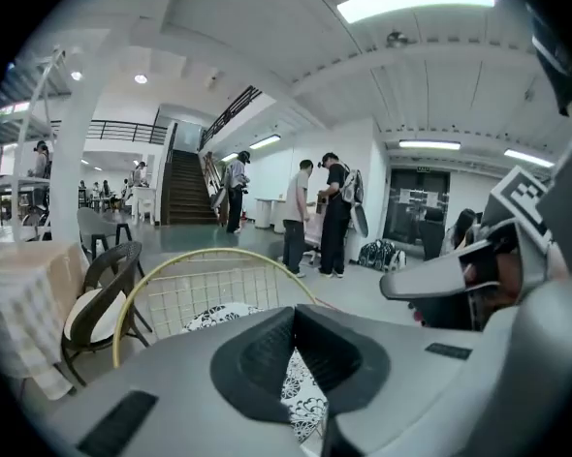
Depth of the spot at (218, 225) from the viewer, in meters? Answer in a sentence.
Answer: Its depth is about 3.27m.
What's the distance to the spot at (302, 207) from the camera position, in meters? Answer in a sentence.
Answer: It's about 1.70m away.
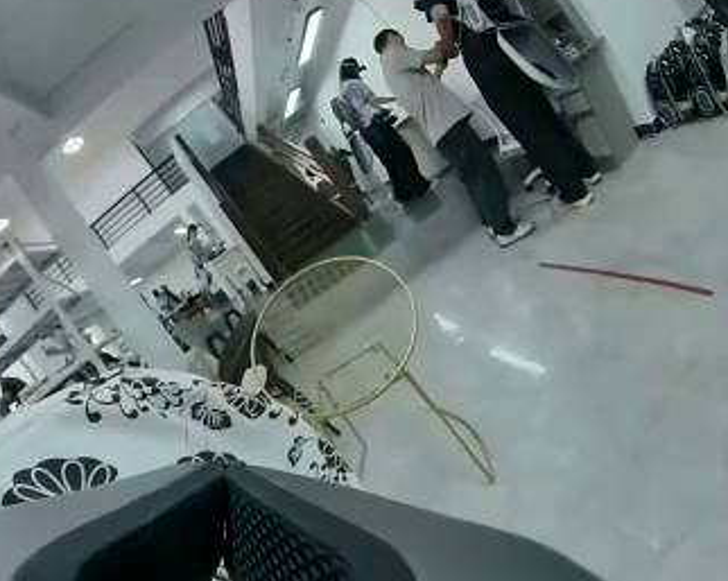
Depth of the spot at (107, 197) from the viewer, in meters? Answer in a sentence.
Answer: Its depth is about 6.09m.
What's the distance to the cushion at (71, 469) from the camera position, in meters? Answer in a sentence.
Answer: It's about 0.12m away.
